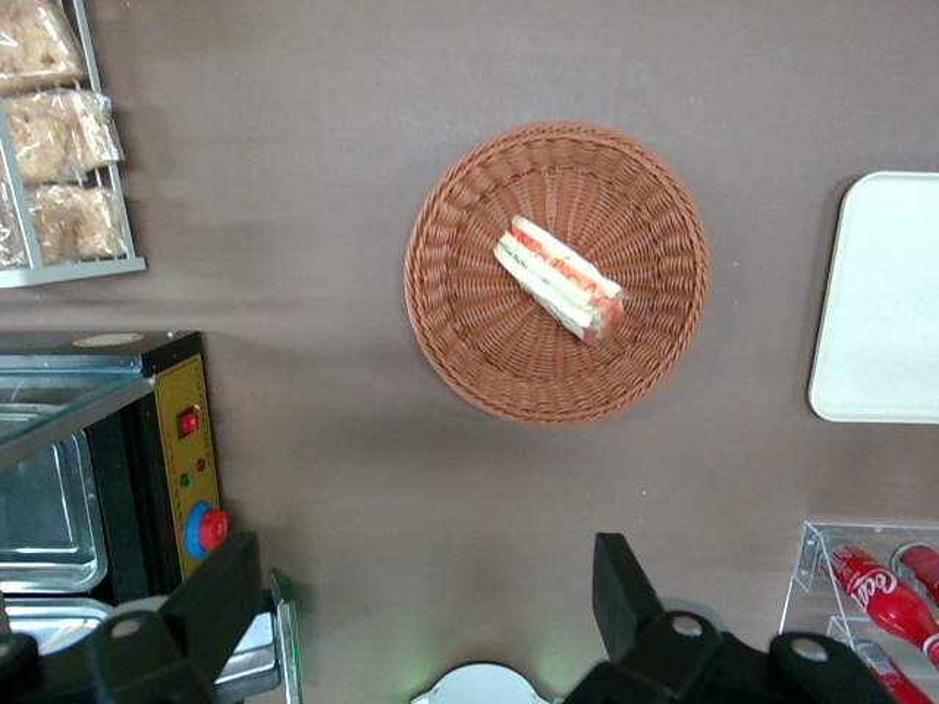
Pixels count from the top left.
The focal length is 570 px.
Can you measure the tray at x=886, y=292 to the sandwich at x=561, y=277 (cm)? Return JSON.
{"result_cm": 37.8}

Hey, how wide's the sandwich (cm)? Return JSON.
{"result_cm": 5.5}

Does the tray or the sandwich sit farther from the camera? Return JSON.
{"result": "tray"}

